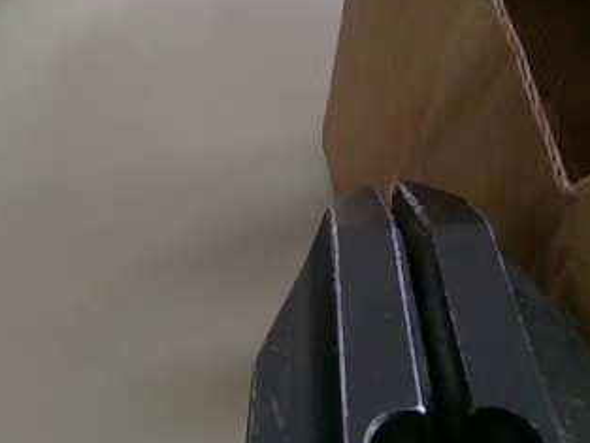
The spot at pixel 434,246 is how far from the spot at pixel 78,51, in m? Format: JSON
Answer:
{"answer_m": 0.153}
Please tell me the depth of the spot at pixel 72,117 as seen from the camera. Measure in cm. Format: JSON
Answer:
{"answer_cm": 19.1}
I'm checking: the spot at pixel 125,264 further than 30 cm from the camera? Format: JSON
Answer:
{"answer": false}
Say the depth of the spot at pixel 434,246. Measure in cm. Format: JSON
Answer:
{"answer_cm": 7.5}
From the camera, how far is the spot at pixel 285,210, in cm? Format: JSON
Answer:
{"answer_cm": 17.4}
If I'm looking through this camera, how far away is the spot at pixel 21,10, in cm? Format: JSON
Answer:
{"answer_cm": 20.8}
